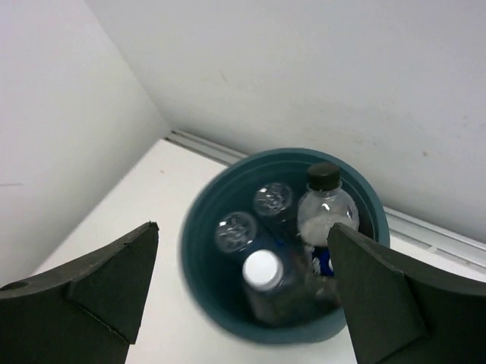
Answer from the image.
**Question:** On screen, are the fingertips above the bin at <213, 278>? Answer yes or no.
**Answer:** Yes.

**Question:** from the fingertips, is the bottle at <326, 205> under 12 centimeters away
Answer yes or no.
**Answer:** No.

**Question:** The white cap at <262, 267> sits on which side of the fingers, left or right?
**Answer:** Right.

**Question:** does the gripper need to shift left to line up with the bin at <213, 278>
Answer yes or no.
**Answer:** Yes.

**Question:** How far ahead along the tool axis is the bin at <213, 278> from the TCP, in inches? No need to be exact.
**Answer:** Approximately 3 inches.

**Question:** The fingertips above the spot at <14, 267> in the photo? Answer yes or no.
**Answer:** Yes.

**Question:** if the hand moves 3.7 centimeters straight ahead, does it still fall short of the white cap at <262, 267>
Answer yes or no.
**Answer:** Yes.

